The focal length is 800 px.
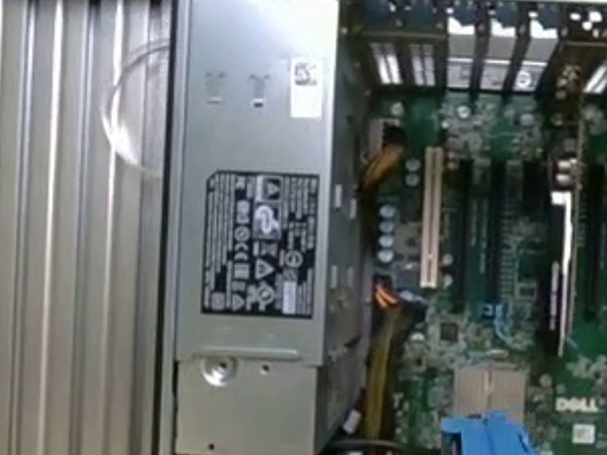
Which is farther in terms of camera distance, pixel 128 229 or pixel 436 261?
pixel 128 229

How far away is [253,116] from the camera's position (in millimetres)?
369

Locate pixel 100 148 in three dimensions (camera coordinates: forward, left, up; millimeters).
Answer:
(565, 132, 51)

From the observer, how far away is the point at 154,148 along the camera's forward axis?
0.56 metres

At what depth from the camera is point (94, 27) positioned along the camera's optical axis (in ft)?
1.88

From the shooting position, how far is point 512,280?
1.600ft

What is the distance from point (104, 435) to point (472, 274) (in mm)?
269

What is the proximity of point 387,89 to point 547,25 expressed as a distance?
0.14 metres

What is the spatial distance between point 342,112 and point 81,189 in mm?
245

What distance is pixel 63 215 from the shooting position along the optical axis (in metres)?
0.57

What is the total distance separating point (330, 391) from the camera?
0.39m

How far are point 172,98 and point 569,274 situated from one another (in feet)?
0.72

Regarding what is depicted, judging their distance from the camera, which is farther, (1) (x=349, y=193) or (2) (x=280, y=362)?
(1) (x=349, y=193)

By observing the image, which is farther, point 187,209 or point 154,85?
point 154,85

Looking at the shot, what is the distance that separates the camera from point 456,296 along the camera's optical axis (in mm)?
489

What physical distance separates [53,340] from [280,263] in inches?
10.29

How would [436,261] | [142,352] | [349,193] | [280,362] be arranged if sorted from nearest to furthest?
[280,362]
[349,193]
[436,261]
[142,352]

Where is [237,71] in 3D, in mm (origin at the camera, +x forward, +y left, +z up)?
(371, 28, 69)

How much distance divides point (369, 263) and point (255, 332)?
146mm

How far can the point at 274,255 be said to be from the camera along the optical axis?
0.36 meters

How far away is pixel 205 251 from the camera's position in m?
0.37

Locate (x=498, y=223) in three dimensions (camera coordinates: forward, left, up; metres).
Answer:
(0.487, -0.122, 0.003)

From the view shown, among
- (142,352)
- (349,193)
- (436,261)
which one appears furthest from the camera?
(142,352)
